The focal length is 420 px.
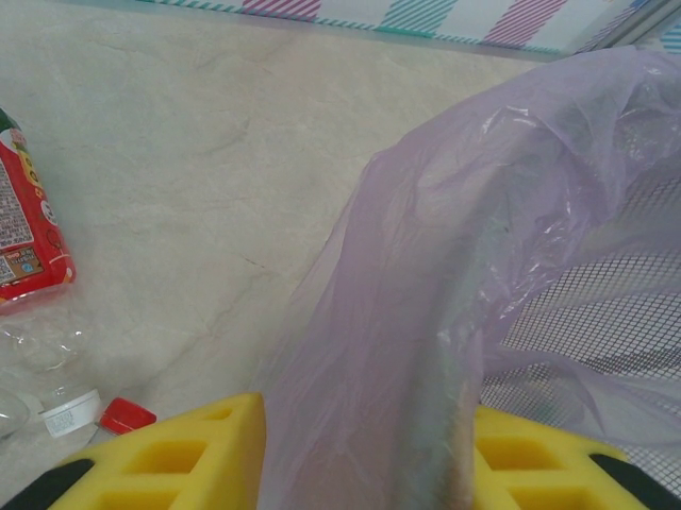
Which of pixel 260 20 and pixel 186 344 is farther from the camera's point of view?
pixel 260 20

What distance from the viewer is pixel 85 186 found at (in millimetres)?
319

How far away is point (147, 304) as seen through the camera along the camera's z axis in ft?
1.02

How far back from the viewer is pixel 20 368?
268mm

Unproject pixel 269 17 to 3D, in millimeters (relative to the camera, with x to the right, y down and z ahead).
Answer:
(-72, -265, 458)

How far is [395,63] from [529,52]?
281 millimetres

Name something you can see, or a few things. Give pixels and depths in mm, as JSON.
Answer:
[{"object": "red-labelled bottle", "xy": [27, 228], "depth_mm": 243}, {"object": "bag", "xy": [404, 319], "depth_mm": 81}]

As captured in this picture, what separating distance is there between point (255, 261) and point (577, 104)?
0.28 meters

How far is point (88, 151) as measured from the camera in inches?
12.92

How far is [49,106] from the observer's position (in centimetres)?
32.8

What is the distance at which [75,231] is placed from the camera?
30.7 cm

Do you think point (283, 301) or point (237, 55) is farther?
point (237, 55)

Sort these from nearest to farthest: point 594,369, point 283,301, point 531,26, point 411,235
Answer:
point 411,235 < point 594,369 < point 283,301 < point 531,26

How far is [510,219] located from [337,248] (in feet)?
0.98

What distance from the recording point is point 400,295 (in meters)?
0.09

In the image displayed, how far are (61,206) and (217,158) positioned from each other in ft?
0.42

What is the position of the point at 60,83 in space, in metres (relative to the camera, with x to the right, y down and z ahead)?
(-0.224, -0.141, 0.337)

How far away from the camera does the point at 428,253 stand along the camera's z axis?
0.09 m
